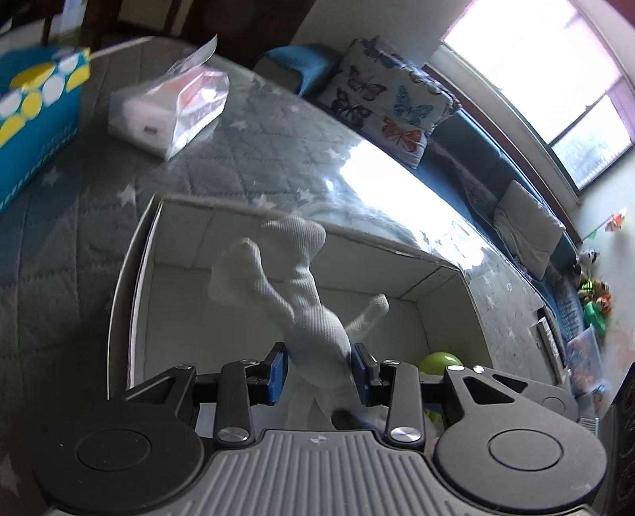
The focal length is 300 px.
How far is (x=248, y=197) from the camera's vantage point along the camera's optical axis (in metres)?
0.270

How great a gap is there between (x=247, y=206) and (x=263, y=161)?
6.66 inches

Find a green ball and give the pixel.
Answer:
(441, 361)

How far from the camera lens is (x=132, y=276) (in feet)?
0.370

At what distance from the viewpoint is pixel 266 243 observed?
6.05 inches

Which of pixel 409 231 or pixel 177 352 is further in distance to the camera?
pixel 409 231

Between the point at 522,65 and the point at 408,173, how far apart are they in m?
2.421

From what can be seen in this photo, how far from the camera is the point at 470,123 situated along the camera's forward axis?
1423mm

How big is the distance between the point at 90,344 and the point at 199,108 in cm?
24.1

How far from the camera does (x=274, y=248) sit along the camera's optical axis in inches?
6.02

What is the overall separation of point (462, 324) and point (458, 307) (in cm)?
1.8

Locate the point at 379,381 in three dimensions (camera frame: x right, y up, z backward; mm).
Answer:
(21, -38, -101)

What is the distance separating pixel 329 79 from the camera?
1.253 m

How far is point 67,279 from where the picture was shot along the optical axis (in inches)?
5.80

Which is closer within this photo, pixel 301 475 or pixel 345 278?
pixel 301 475

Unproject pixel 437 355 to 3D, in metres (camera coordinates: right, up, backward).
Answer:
(0.102, -0.068, -0.238)

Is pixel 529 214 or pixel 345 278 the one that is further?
pixel 529 214

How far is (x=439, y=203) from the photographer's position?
0.497m
